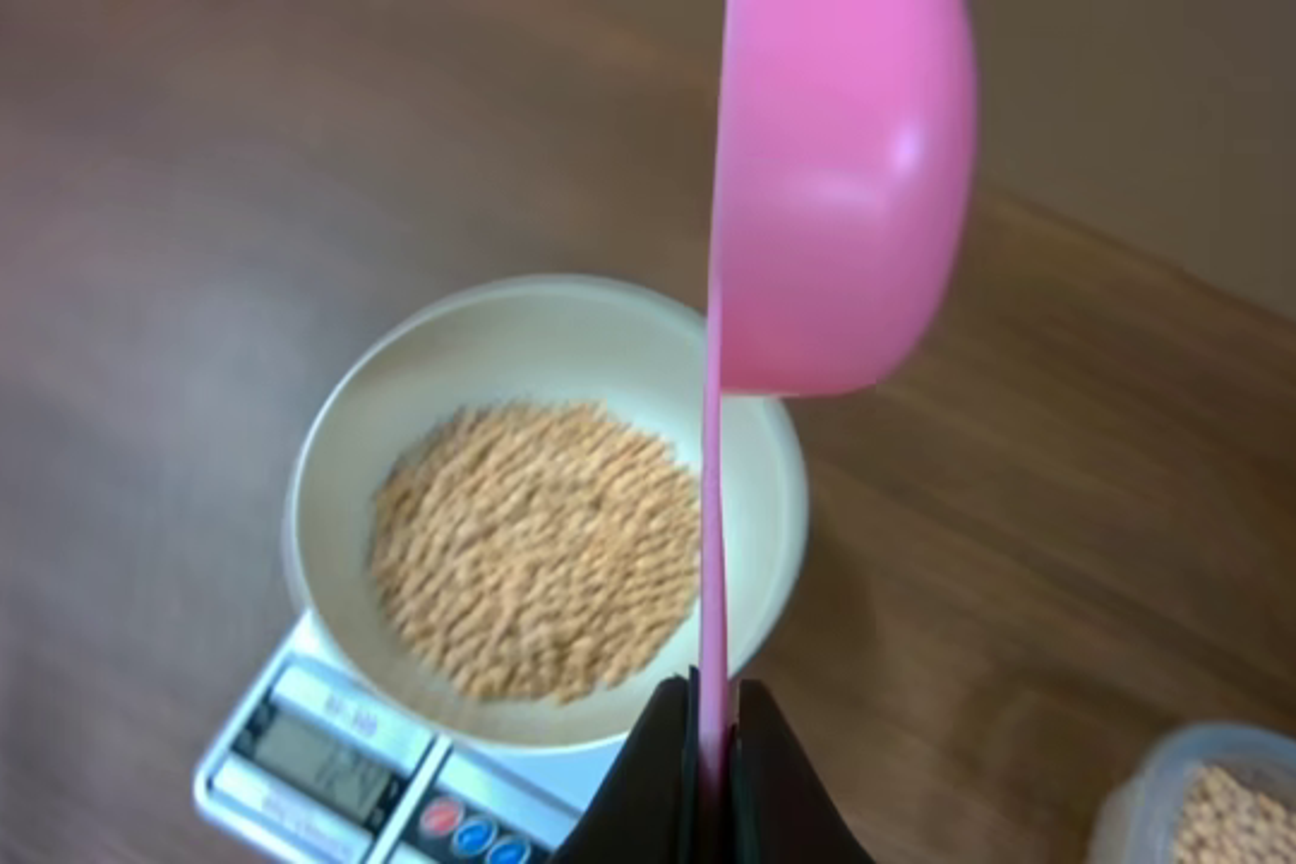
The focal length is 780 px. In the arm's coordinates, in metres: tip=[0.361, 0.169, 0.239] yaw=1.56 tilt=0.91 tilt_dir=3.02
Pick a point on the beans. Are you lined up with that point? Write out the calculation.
Beans: at (531, 541)
Going straight down, the gripper lands at: (628, 793)
Gap right in the picture ≈ -0.045 m
Gap up in the picture ≈ 0.087 m
Picture right, in the arm's axes = (cos(yaw), sin(yaw)) = (cos(1.56), sin(1.56)) = (0.011, 1.000)
Picture up, in the arm's axes = (-sin(yaw), cos(yaw)) = (-1.000, 0.011)
Move = gap right × picture right + gap up × picture up = -0.045 × (0.011, 1.000) + 0.087 × (-1.000, 0.011) = (-0.087, -0.044) m
Goal = tip + move = (0.361, 0.169) + (-0.087, -0.044) = (0.274, 0.125) m
Distance to move = √((-0.087)² + (-0.044)²) = 0.097 m
Lined up (within 0.02 m)? 0.097 ≥ 0.02, so no
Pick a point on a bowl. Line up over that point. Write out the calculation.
Bowl: at (334, 445)
Going straight down, the gripper lands at: (628, 793)
Gap right in the picture ≈ -0.112 m
Gap up in the picture ≈ 0.106 m
Picture right, in the arm's axes = (cos(yaw), sin(yaw)) = (cos(1.56), sin(1.56)) = (0.011, 1.000)
Picture up, in the arm's axes = (-sin(yaw), cos(yaw)) = (-1.000, 0.011)
Move = gap right × picture right + gap up × picture up = -0.112 × (0.011, 1.000) + 0.106 × (-1.000, 0.011) = (-0.107, -0.111) m
Goal = tip + move = (0.361, 0.169) + (-0.107, -0.111) = (0.254, 0.058) m
Distance to move = √((-0.107)² + (-0.111)²) = 0.154 m
Already lined up (within 0.02 m)? 0.154 ≥ 0.02, so no
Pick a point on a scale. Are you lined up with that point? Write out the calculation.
Scale: at (315, 757)
Going straight down, the gripper lands at: (628, 793)
Gap right in the picture ≈ -0.120 m
Gap up in the picture ≈ 0.011 m
Picture right, in the arm's axes = (cos(yaw), sin(yaw)) = (cos(1.56), sin(1.56)) = (0.011, 1.000)
Picture up, in the arm's axes = (-sin(yaw), cos(yaw)) = (-1.000, 0.011)
Move = gap right × picture right + gap up × picture up = -0.120 × (0.011, 1.000) + 0.011 × (-1.000, 0.011) = (-0.012, -0.120) m
Goal = tip + move = (0.361, 0.169) + (-0.012, -0.120) = (0.349, 0.049) m
Distance to move = √((-0.012)² + (-0.120)²) = 0.121 m
Lined up (within 0.02 m)? 0.121 ≥ 0.02, so no
